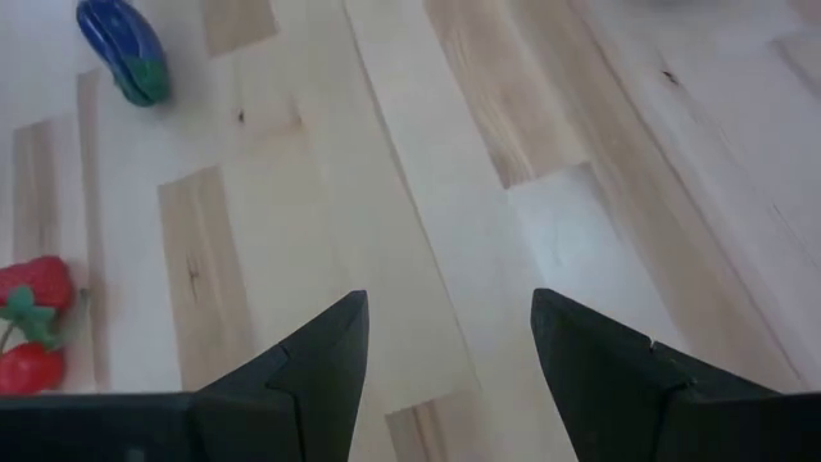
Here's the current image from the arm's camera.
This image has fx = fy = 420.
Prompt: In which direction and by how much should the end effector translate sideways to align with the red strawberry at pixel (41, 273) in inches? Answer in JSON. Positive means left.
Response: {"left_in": 7.5}

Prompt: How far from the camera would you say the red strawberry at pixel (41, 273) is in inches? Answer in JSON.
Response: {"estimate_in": 7.9}

